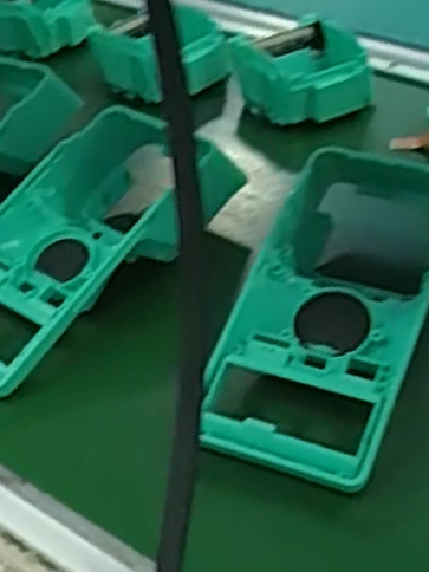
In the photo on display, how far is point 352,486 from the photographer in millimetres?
353

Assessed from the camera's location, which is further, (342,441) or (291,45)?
(291,45)

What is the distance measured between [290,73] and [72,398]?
0.267m

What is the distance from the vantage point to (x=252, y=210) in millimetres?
522

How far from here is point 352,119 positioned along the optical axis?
59.4cm

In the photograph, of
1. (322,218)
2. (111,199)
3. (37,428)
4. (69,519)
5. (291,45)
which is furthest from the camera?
(291,45)

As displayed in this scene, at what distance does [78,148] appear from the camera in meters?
0.504

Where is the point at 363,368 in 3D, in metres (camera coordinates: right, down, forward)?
(0.064, 0.036, 0.390)

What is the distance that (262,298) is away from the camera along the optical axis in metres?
0.417

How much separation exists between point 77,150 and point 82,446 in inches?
6.94

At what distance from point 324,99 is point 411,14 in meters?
0.302

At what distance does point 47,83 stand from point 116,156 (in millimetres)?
66

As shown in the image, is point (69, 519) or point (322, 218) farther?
point (322, 218)

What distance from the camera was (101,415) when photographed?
0.412m

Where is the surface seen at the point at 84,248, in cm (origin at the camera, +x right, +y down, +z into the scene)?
(-6.8, -1.9, 47.3)

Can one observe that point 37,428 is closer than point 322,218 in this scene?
Yes

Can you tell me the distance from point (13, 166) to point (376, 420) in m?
0.279

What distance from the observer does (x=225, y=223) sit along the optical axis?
1.713ft

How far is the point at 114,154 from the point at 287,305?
0.162 metres

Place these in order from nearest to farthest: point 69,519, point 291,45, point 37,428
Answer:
point 69,519 < point 37,428 < point 291,45

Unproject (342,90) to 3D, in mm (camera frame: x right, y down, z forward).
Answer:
(81, -124, 583)

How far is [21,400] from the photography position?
0.414 metres

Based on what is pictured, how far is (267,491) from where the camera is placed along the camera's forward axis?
367 mm
